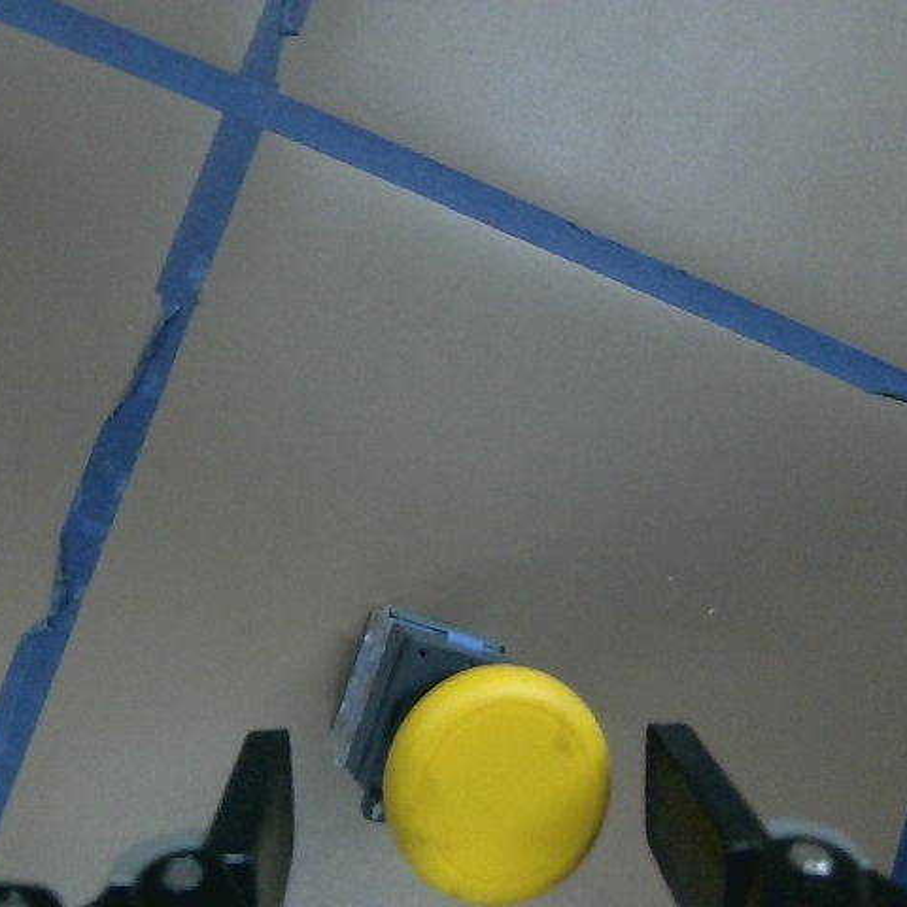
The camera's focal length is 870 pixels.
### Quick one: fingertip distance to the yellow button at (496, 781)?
1.5 centimetres from the fingertips.

